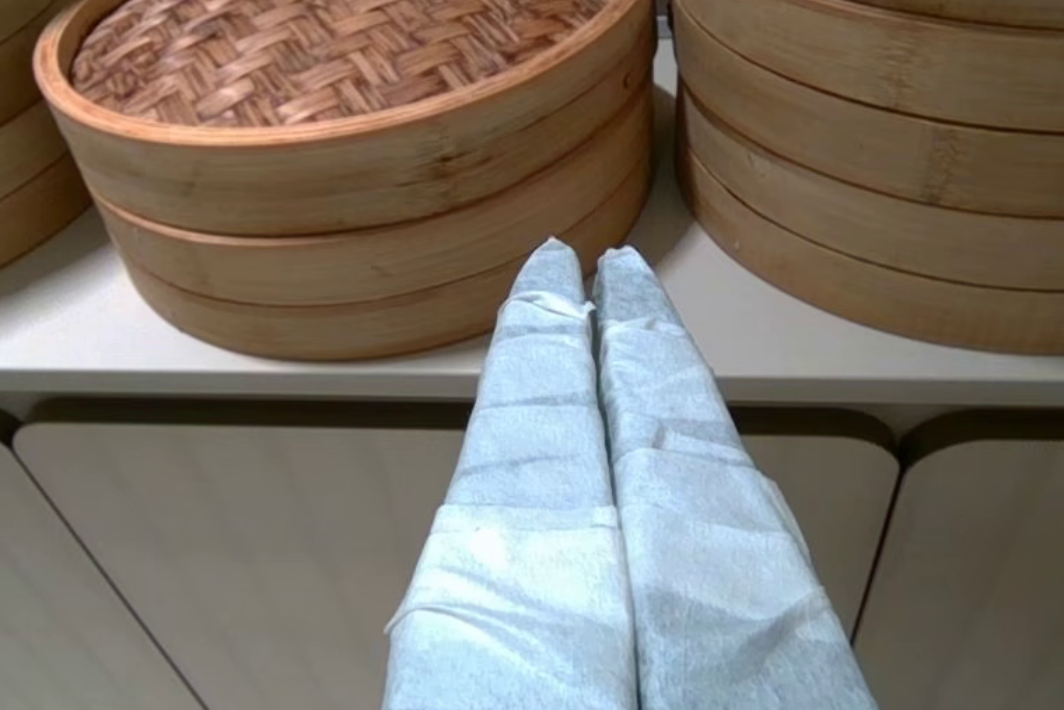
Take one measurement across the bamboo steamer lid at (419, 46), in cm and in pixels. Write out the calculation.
Physical size ~ 23.8 cm
Edges: (59, 118), (652, 0)
Apparent size = sqrt((652 - 59)**2 + (118 - 0)**2) = 605 px
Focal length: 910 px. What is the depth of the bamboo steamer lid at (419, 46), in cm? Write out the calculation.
Distance from the camera = focal length * physical size / apparent size = 910 * 23.8 / 605 = 35.8 cm
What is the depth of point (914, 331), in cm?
35.3
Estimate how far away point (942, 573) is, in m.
0.42
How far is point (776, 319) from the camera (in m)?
0.37
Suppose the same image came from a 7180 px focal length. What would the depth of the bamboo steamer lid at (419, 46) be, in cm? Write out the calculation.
Distance from the camera = focal length * physical size / apparent size = 7180 * 23.8 / 605 = 282.5 cm
